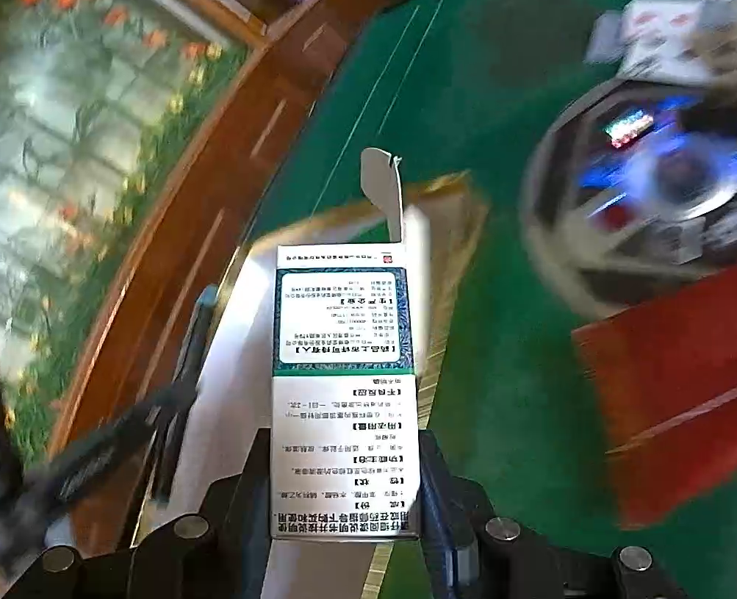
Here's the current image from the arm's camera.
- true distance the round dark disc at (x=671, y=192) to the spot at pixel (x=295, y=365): 19.6 centimeters
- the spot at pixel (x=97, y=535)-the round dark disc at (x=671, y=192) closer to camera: the round dark disc at (x=671, y=192)
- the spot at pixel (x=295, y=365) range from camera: 10.5 centimeters
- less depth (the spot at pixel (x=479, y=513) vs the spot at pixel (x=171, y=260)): the spot at pixel (x=479, y=513)
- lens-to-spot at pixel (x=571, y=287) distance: 20.1 centimeters
